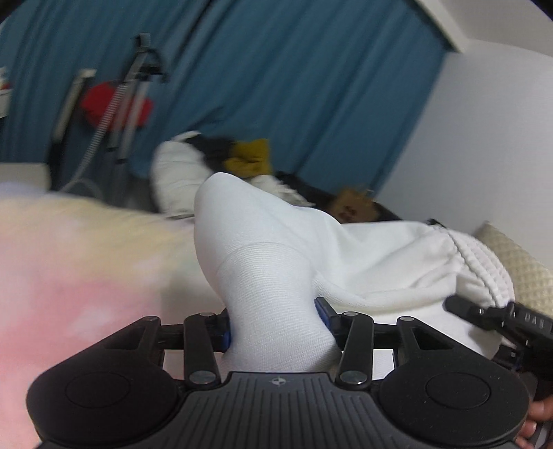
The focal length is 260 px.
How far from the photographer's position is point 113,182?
1.221 m

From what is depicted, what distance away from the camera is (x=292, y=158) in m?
1.727

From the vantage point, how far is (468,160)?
4.600 feet

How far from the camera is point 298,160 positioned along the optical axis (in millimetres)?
1751

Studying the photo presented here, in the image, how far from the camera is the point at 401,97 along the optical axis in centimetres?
167.2

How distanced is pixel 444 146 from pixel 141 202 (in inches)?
83.91

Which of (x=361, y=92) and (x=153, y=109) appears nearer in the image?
(x=153, y=109)

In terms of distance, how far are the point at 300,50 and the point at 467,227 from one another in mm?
1567

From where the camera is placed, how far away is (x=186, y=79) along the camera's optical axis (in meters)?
1.204

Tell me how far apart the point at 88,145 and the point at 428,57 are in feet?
8.614

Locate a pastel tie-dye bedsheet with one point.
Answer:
(68, 276)

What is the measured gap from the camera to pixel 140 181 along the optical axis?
1.290m

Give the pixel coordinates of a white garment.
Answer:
(277, 249)

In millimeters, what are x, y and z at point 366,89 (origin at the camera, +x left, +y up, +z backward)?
(-615, 1119, -1575)

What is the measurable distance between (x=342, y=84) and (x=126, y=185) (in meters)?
1.542

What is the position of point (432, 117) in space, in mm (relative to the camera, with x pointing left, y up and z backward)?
(-1240, 1034, -1683)

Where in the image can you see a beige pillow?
(518,263)

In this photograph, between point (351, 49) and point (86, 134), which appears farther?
point (351, 49)

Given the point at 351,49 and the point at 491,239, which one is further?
the point at 351,49

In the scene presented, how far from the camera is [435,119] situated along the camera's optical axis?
1663mm
